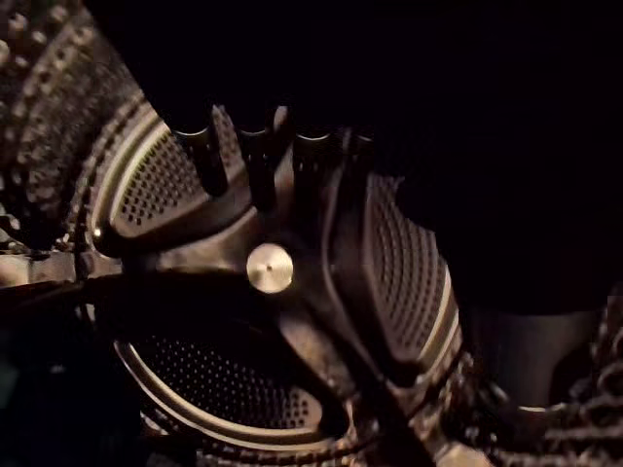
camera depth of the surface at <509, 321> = 12.8 cm
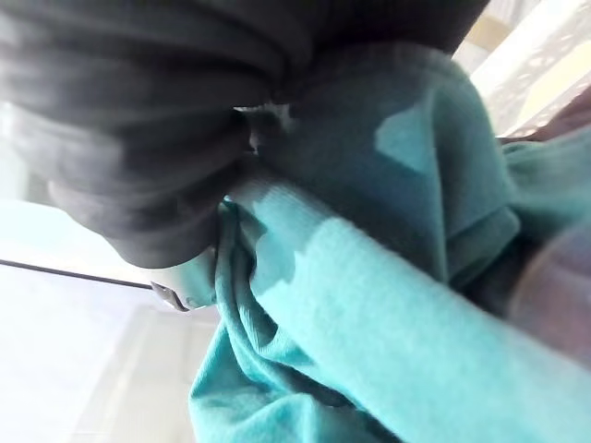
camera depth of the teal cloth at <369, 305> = 6.1 cm
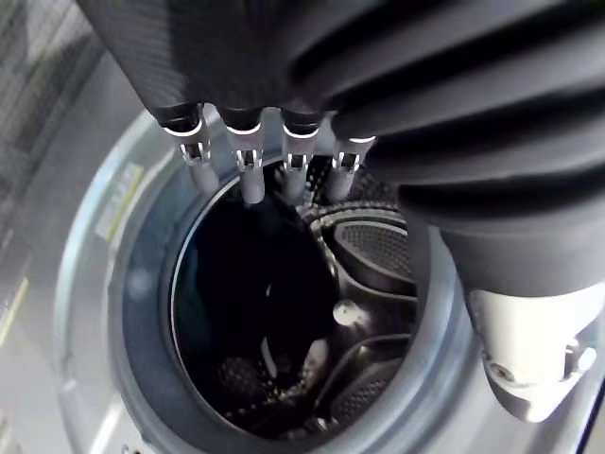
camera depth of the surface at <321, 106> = 7.1 cm
